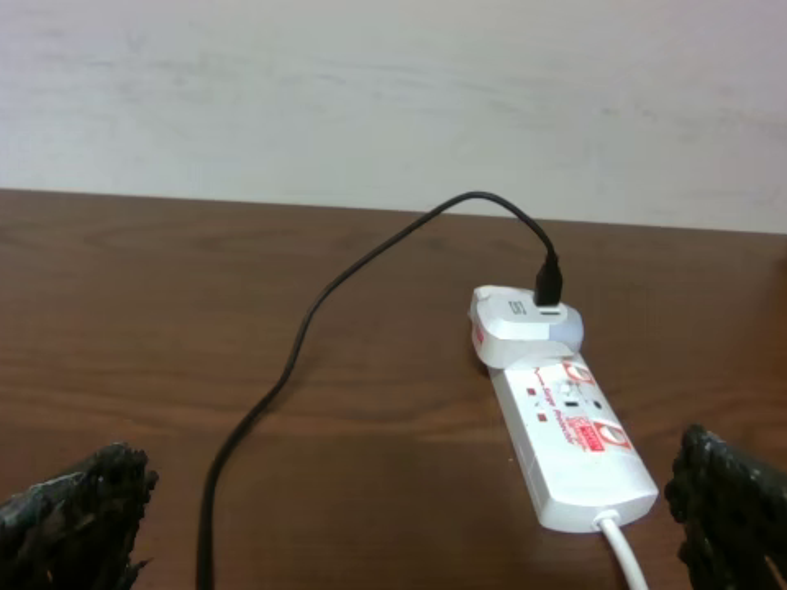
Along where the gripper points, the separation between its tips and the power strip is 13.6 cm.
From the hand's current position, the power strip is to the right.
